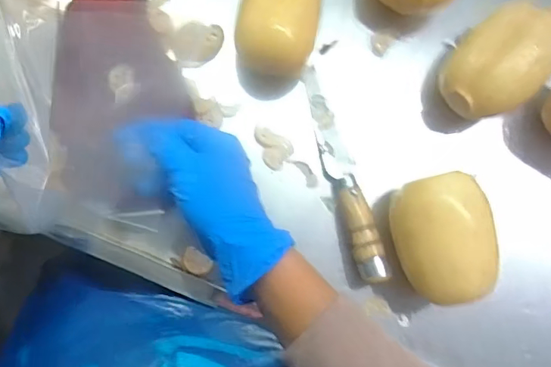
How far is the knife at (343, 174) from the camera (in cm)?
44.0
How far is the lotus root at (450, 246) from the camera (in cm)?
40.7
